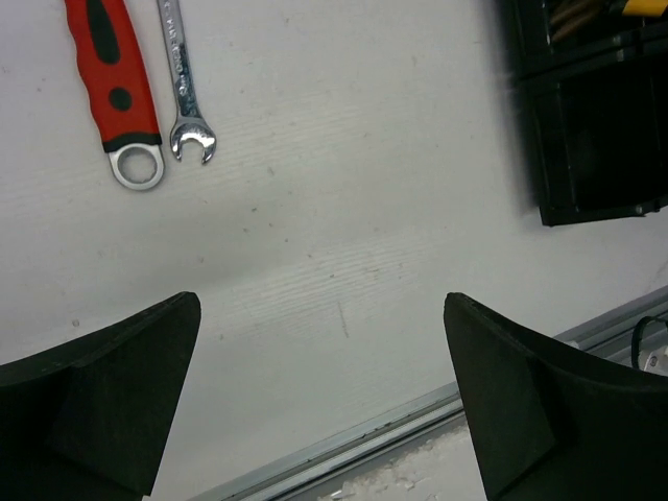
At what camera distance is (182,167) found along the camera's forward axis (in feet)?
0.879

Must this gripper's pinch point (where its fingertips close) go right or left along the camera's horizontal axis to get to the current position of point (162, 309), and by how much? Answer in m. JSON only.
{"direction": "left", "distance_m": 0.046}

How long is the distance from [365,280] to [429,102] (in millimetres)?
149

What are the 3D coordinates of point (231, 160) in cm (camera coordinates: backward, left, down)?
(-27.8, 7.2, -6.5)

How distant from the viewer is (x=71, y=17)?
230 mm

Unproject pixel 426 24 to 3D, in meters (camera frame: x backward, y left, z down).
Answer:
(-0.315, -0.070, -0.180)

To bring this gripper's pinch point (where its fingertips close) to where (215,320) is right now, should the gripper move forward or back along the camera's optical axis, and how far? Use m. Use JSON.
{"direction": "forward", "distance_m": 0.134}

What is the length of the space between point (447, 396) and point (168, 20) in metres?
0.352

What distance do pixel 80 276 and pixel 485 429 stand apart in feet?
0.822

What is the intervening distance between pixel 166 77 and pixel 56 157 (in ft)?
0.272

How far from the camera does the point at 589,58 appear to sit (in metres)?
0.288

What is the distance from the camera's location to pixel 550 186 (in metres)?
0.327

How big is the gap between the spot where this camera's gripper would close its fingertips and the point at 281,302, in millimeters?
153

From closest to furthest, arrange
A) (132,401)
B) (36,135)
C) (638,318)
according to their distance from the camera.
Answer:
(132,401) → (36,135) → (638,318)

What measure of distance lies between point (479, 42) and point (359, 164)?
14.8 cm

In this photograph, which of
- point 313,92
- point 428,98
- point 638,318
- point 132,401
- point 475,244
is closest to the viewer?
point 132,401

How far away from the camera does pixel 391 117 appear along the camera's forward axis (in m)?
0.312

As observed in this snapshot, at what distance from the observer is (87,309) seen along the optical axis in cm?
25.7

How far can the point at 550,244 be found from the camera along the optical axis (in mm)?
372

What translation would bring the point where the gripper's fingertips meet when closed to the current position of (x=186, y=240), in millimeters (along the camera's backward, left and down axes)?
(-123, 95, -27)

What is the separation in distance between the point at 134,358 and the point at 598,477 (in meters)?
0.102

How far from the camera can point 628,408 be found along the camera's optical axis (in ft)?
0.181

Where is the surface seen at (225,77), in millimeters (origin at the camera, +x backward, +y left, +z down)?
(-272, 74, -120)

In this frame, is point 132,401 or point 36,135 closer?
point 132,401

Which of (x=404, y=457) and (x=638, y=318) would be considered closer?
(x=404, y=457)

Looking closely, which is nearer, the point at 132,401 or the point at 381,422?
the point at 132,401

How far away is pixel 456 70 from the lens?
327 mm
